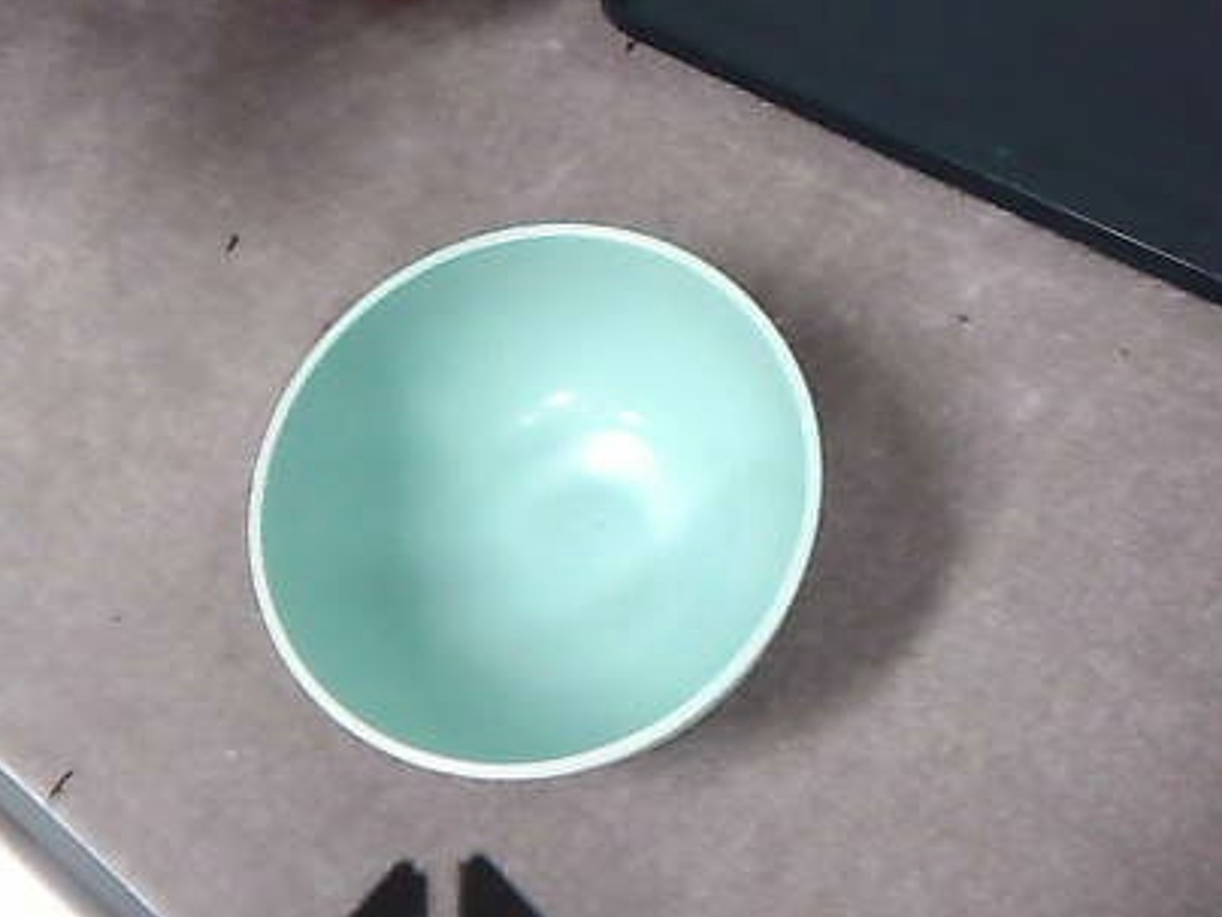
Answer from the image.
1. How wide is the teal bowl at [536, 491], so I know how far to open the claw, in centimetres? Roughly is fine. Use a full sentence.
Edge to edge, the teal bowl at [536, 491] spans 12cm.
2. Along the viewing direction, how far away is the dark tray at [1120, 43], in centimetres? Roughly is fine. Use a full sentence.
The dark tray at [1120, 43] appears at a camera distance of 32cm.
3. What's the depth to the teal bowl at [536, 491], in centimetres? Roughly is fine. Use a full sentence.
Relative to the camera, the teal bowl at [536, 491] sits at a depth of 33cm.
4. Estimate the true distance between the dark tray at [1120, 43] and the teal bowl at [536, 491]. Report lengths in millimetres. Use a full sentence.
The segment joining the dark tray at [1120, 43] and the teal bowl at [536, 491] has a length of 170mm.
